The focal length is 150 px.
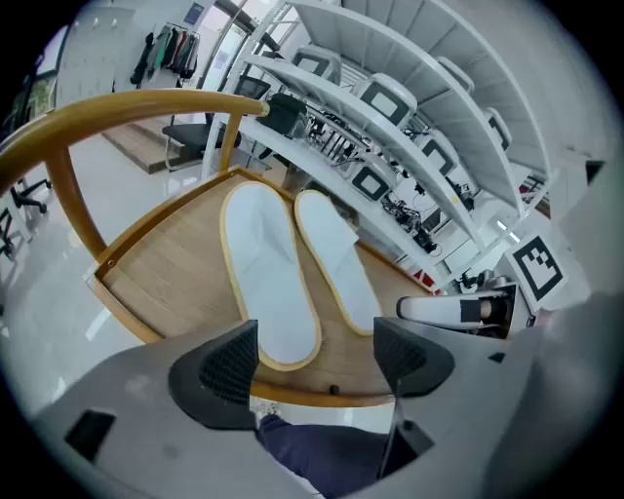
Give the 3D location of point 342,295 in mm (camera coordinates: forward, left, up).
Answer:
(202, -37, -68)

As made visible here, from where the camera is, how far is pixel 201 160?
1.199m

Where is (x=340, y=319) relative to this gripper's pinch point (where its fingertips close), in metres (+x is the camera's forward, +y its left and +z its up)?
(0.073, -0.024, -0.041)

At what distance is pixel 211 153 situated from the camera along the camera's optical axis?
2.329ft

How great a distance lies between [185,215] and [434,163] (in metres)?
1.117

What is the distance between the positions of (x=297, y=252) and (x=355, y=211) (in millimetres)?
991

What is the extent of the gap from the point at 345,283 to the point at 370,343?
0.096 meters

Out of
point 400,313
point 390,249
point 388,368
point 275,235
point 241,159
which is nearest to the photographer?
point 388,368

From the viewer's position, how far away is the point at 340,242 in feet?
0.835

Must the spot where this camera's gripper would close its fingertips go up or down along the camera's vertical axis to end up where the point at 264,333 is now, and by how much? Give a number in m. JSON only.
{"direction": "down", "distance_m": 0.028}

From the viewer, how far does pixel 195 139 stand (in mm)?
721

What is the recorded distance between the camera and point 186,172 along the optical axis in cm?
101.6

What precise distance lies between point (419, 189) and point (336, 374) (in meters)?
1.497

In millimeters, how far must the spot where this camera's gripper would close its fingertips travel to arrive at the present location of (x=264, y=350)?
68

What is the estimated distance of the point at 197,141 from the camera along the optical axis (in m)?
0.714

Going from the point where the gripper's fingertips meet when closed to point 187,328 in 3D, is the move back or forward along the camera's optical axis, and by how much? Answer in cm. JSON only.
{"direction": "back", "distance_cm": 1.9}

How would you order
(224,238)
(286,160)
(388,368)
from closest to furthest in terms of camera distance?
(388,368)
(224,238)
(286,160)

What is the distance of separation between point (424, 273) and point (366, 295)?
4.443 feet

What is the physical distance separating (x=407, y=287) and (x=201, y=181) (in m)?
0.475

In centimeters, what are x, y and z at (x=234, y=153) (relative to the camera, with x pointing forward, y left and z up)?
(118.6, 79.9, 92.6)

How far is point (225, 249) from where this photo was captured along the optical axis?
0.510ft

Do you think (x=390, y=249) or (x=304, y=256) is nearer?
(x=304, y=256)

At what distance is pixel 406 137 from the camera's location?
1.687 ft

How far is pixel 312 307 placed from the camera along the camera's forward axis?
0.558 feet

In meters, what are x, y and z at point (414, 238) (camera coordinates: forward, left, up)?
(1.105, -0.825, 0.083)

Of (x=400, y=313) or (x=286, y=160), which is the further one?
(x=286, y=160)

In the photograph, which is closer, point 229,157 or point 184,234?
point 184,234
